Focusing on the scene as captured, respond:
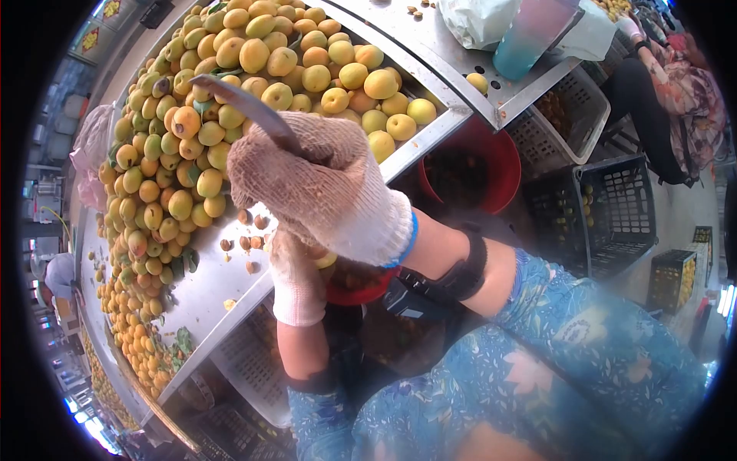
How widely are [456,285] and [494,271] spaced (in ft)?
0.122

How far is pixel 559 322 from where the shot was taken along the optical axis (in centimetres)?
16.0

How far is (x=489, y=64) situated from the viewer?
33.1 centimetres

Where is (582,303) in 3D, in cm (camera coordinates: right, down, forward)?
(18.1, 7.0, 15.3)

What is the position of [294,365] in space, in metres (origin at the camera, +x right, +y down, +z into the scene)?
(-0.100, 0.152, 0.216)

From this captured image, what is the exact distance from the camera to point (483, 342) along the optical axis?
221mm

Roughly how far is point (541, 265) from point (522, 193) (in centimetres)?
65.0

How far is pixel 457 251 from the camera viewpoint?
17.8 centimetres

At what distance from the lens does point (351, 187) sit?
0.112 m

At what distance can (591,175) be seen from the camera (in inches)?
26.15

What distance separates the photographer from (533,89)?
277 millimetres

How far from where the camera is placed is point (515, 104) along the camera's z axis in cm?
28.1

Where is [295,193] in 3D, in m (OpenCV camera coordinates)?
(-0.038, -0.014, 0.096)

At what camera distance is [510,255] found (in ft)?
0.658
